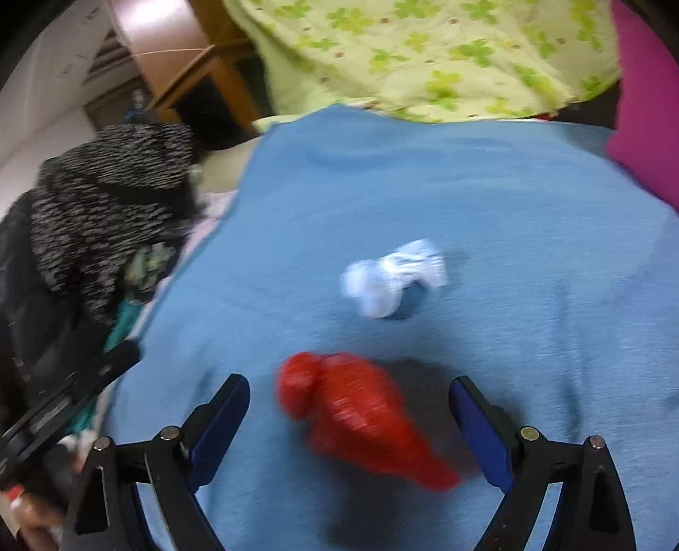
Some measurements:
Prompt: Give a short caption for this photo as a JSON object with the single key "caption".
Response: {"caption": "A gripper reaches over a blue cloth with a red and a white crumpled item on it"}

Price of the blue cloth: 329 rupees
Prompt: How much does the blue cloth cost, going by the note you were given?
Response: The blue cloth costs 329 rupees.

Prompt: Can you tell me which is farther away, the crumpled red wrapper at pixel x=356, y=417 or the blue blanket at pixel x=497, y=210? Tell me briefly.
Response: The blue blanket.

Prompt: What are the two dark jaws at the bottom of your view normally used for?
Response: They are normally used for gripping and picking up objects.

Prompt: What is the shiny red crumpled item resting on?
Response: It is resting on a blue cloth.

